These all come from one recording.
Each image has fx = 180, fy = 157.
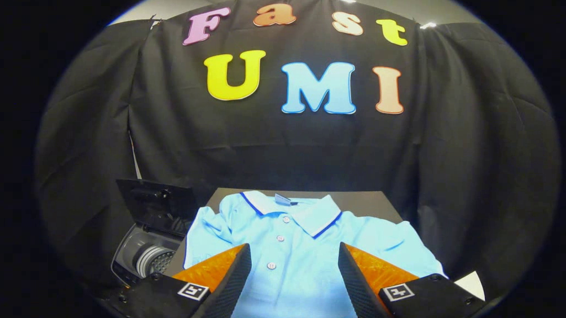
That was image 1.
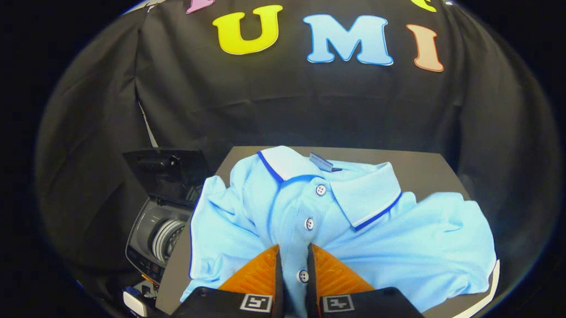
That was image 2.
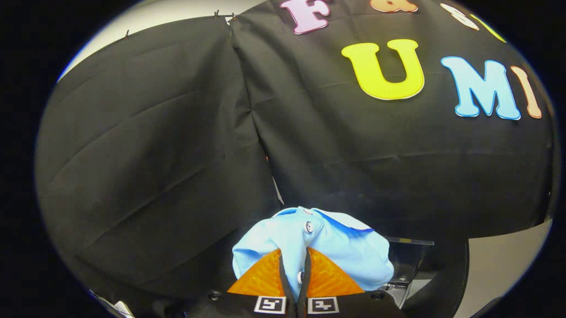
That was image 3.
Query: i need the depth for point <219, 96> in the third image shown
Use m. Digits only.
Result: 0.762
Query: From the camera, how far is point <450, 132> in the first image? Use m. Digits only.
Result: 0.569
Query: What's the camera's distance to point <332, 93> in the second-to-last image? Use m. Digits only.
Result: 0.739
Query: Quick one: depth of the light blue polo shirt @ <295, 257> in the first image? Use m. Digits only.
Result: 0.200
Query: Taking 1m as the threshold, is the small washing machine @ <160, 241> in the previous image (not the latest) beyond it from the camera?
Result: No
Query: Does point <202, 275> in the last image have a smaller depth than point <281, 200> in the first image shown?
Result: No
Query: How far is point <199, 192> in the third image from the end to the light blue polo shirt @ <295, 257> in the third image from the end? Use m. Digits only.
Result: 0.951
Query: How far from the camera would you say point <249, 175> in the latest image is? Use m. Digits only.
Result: 0.854
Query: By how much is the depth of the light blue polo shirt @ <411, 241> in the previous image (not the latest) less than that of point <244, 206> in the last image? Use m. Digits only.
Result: 0.702
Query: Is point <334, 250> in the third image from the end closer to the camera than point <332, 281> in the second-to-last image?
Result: No
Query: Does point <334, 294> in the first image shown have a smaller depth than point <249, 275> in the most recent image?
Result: No
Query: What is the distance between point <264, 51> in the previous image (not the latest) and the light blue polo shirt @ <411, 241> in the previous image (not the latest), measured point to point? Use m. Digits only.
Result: 0.882
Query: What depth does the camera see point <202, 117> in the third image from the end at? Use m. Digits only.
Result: 0.892
